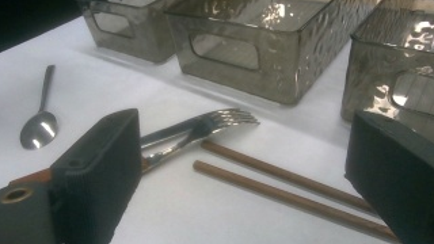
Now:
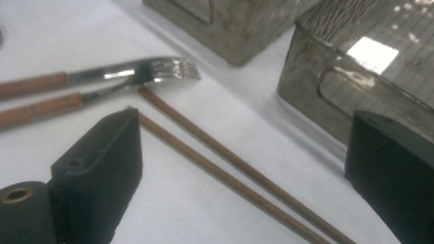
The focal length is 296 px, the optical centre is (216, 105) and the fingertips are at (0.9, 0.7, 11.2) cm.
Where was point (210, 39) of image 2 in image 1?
[259, 86]
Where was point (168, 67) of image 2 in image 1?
[221, 117]
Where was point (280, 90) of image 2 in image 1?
[344, 113]
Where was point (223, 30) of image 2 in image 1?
[273, 71]
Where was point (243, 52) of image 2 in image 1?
[295, 90]
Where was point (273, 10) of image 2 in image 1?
[315, 45]
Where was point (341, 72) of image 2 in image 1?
[412, 71]
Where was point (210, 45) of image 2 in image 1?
[259, 92]
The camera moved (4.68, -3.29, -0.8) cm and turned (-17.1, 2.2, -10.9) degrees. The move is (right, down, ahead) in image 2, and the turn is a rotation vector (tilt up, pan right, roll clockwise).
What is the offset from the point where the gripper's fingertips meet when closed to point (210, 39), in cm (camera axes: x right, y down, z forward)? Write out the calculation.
Same point in image 1: (259, 86)
Lens distortion: small
Corrected for the turn = (259, 86) rotated by (17.1, -2.2, 10.9) degrees = (261, 2)
Disparity in x = 261 - 210 = 51 px
Pixels from centre = 261 - 216 = 45 px
Depth = (focal length * move right - pixels from centre * move ahead) / disparity = (296 * 4.68 - 45 * (-0.8)) / 51 = (1385.28 - (-36)) / 51 = 1421.28 / 51 = 27.9 cm
Right of the camera = (x - centre x) * depth / focal length = (210 - 216) * 27.9 / 296 = -0.6 cm
Down from the camera = (y - centre y) * depth / focal length = (39 - 105) * 27.9 / 296 = -6.2 cm
Offset = (right, down, depth) - fingertips = (-0.6, -6.2, 27.9) - (0.9, 0.7, 11.2) = (-1.5, -6.9, 16.7) cm
If I closed now, would that point be between the fingertips? no
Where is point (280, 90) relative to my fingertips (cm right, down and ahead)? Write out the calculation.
Same point in image 1: (344, 113)
Lens distortion: small
Corrected for the turn = (344, 113) rotated by (17.1, -2.2, 10.9) degrees = (338, 48)
Disparity in x = 338 - 280 = 58 px
Pixels from centre = 338 - 216 = 122 px
Depth = (focal length * move right - pixels from centre * move ahead) / disparity = (296 * 4.68 - 122 * (-0.8)) / 58 = (1385.28 - (-97.6)) / 58 = 1482.88 / 58 = 25.6 cm
Right of the camera = (x - centre x) * depth / focal length = (280 - 216) * 25.6 / 296 = 5.5 cm
Down from the camera = (y - centre y) * depth / focal length = (90 - 105) * 25.6 / 296 = -1.3 cm
Offset = (right, down, depth) - fingertips = (5.5, -1.3, 25.6) - (0.9, 0.7, 11.2) = (4.6, -2.0, 14.4) cm
If I closed now, would that point be between the fingertips? no
